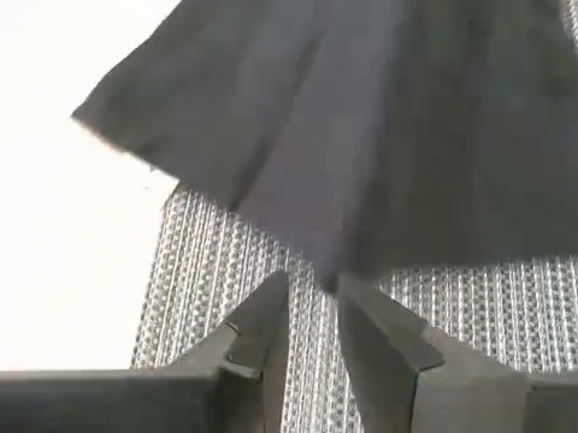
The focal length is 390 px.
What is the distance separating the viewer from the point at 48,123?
220 mm

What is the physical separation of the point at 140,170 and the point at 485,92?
0.705 ft

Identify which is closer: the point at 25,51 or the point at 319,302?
the point at 319,302

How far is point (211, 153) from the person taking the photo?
0.22m

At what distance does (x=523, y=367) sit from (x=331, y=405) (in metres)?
0.10

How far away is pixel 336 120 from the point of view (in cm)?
23.1

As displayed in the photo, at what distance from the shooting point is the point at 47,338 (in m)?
0.18

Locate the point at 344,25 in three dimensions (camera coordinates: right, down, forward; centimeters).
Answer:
(3.6, -12.5, 25.7)

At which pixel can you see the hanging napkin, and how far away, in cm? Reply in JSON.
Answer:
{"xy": [395, 132], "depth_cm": 23.1}

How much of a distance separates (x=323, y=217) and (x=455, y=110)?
0.11 meters

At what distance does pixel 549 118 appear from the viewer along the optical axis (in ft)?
0.81

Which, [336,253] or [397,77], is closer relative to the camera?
[336,253]

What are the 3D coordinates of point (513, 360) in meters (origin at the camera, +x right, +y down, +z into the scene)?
(0.114, 0.073, 0.200)

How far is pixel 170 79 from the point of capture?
0.768 feet

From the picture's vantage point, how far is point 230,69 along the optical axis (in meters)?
0.24

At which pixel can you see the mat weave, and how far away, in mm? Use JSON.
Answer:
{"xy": [493, 314], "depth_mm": 206}

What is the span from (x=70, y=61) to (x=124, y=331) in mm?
166

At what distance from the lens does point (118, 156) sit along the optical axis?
0.710 ft
